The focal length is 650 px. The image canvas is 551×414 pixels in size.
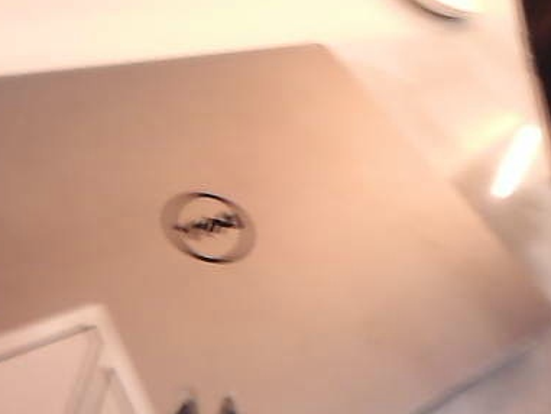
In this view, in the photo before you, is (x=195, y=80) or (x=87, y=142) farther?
(x=195, y=80)

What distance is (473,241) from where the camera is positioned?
0.367 metres

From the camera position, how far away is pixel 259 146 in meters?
0.352

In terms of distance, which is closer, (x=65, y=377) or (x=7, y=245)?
(x=65, y=377)

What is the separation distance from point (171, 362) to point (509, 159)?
1.018 ft

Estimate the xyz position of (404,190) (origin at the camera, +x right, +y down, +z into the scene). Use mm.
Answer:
(73, -10, 373)

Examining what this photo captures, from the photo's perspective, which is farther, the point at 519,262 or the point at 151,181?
the point at 519,262

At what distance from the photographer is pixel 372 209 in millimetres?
353

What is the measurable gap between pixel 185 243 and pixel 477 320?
150 mm

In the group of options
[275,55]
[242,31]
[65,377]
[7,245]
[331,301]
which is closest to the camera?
[65,377]

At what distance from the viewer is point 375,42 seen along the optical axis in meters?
0.509

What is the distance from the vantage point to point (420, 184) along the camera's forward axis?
1.253ft

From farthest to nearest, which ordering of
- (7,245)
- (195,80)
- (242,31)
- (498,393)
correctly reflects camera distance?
(242,31), (195,80), (498,393), (7,245)

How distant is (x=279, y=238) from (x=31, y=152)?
0.396 ft

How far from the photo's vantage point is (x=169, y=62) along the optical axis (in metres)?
0.369

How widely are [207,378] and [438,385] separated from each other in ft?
0.349

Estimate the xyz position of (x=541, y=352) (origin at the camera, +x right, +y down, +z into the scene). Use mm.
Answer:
(142, 77, 360)

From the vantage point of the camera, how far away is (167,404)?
247mm

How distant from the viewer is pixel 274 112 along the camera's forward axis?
37.5 cm

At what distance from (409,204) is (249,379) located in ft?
0.493

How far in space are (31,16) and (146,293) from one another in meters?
0.207

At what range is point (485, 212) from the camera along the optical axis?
41.7 cm

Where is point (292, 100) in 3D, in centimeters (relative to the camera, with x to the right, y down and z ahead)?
(1.0, -6.3, 38.8)
